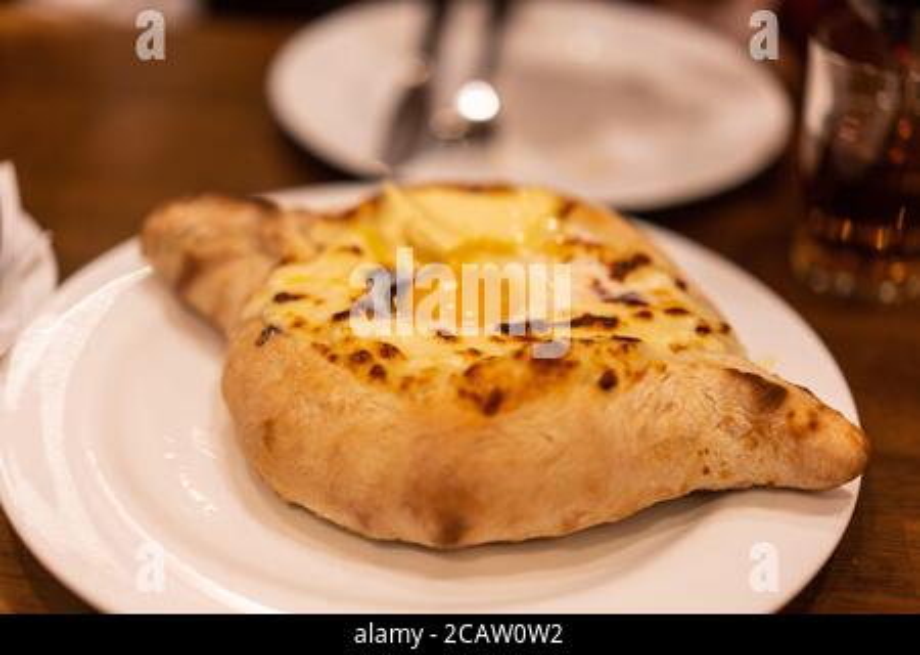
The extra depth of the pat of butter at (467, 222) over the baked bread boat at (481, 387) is 8.8 cm.
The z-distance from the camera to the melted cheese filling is 61.8 cm.
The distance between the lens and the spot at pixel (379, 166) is 79.9 cm.
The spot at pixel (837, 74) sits 70.5 cm from the camera.
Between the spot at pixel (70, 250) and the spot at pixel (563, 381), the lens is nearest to the spot at pixel (563, 381).
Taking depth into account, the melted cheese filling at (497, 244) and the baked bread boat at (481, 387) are 8.6 cm apart.
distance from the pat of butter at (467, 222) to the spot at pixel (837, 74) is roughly 17.0 cm
